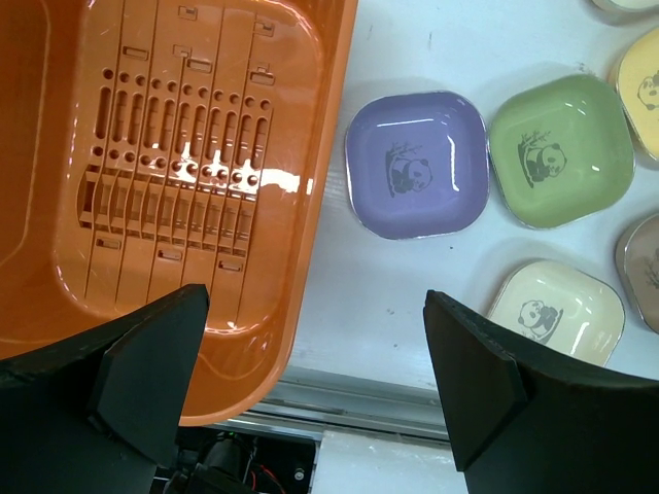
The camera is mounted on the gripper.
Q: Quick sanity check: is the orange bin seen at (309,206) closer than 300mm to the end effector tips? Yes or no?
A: yes
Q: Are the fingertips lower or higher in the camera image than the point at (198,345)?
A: higher
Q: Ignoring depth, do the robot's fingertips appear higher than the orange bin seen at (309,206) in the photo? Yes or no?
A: no
